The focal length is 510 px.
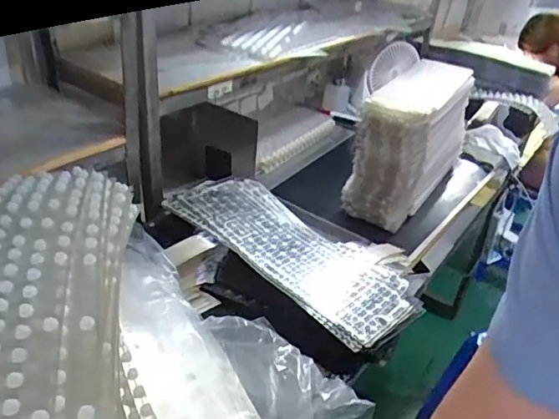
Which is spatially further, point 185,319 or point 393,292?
point 393,292

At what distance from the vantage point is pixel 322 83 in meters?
2.02

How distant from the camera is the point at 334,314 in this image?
0.65 meters

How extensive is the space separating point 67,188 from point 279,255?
1.083 ft

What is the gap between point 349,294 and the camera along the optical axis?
2.282 ft

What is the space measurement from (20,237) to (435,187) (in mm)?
999

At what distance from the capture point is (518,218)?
2085 mm

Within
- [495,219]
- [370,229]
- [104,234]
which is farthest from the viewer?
[495,219]

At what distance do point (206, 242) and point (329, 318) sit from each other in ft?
0.71

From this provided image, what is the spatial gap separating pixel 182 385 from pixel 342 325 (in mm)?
231

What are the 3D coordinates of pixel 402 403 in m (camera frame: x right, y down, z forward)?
(0.459, 0.726, 1.889)

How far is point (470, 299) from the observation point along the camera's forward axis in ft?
7.14

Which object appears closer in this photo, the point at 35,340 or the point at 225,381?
the point at 35,340

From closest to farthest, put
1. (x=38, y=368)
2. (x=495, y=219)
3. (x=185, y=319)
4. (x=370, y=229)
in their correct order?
(x=38, y=368), (x=185, y=319), (x=370, y=229), (x=495, y=219)

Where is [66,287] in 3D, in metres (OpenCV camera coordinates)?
(-0.172, 0.063, 0.409)

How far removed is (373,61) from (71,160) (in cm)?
125.9

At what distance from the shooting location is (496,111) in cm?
165.3

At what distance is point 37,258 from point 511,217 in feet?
6.38

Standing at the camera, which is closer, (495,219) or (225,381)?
(225,381)

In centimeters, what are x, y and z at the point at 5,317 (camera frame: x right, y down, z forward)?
(-20.8, 8.2, 38.4)

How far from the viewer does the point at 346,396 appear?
453 mm

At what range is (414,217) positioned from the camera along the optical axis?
44.17 inches

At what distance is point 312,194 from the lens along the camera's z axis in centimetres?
132.5
